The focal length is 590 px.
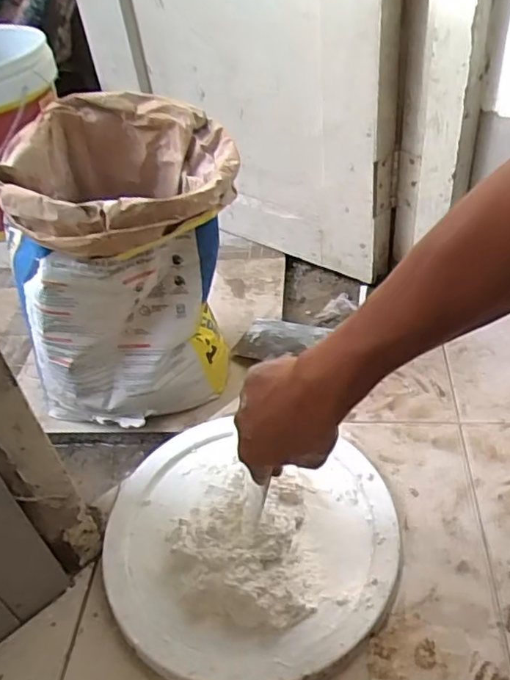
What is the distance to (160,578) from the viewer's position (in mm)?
590

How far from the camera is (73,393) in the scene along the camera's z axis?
0.761m

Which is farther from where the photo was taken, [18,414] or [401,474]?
[401,474]

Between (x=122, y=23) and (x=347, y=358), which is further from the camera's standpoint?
(x=122, y=23)

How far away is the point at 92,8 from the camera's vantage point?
1103 millimetres

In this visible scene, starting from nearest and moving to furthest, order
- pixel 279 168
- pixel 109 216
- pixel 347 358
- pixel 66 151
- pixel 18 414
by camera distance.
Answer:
pixel 347 358 < pixel 18 414 < pixel 109 216 < pixel 66 151 < pixel 279 168

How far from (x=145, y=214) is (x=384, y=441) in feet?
1.277

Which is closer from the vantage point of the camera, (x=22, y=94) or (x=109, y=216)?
(x=109, y=216)

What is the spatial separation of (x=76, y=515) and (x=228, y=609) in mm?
175

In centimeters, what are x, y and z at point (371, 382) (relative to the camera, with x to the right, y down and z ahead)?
(7.8, 2.8, 39.4)

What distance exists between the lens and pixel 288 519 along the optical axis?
595 mm

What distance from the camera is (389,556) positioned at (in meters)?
0.580

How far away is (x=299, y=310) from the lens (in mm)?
1019

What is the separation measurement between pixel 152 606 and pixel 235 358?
0.415 metres

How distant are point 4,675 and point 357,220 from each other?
0.746 metres

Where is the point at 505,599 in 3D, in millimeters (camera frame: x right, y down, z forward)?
(240, 248, 558)

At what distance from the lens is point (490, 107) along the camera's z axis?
760 millimetres

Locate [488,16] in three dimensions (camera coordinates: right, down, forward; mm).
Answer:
(276, -382, 690)

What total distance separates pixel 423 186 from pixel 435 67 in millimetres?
166

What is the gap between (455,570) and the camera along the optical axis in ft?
1.913

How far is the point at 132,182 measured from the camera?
0.716m

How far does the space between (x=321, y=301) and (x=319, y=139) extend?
0.927ft

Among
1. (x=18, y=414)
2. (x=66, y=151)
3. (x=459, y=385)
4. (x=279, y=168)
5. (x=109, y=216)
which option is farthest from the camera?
(x=279, y=168)
